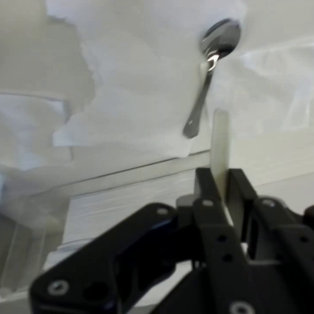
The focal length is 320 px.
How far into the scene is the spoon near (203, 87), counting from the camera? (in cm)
35.7 cm
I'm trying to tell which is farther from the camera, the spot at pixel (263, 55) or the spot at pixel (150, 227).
the spot at pixel (263, 55)
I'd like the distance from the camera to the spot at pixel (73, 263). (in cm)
9.3 cm
